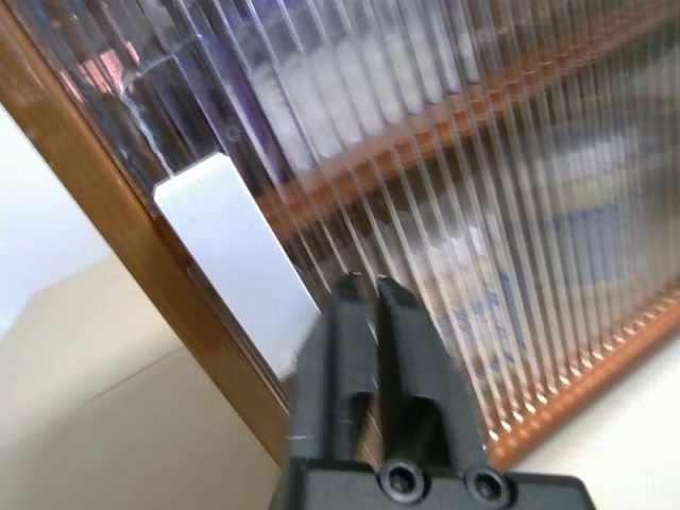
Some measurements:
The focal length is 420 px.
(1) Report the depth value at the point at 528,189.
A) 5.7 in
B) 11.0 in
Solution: A
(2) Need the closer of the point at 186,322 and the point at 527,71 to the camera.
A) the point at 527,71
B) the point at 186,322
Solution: B
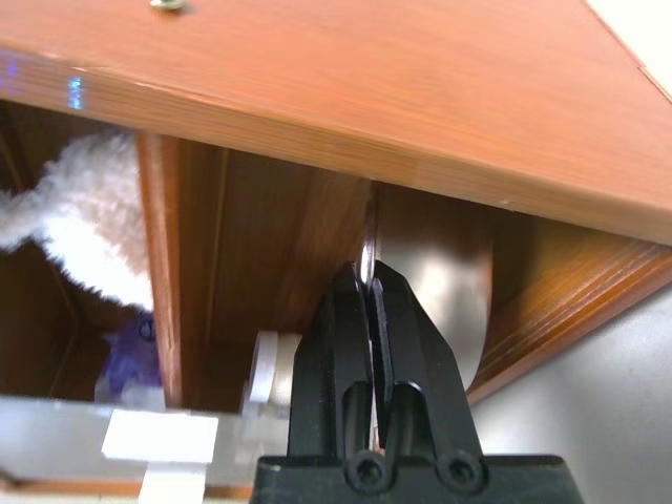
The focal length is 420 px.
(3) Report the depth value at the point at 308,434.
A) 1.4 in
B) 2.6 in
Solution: B
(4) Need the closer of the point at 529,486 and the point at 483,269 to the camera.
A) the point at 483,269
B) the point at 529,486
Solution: B
